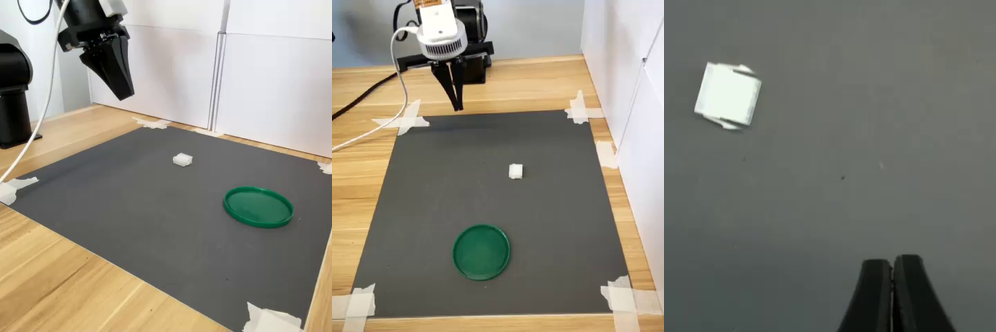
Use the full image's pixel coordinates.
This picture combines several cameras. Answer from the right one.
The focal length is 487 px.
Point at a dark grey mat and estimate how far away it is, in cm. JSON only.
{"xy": [972, 129], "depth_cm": 24.1}
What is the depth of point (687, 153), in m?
0.247
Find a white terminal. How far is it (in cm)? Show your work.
Pixel: (728, 96)
Edge pixels: (720, 125), (736, 65)
Apparent size = sqrt((736 - 720)^2 + (125 - 65)^2) = 62 px
Actual size ≈ 3.1 cm
Distance = focal length * actual size / apparent size = 487 * 3.1 / 62 = 24.4 cm
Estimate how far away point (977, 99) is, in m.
0.241
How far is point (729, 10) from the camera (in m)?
0.245
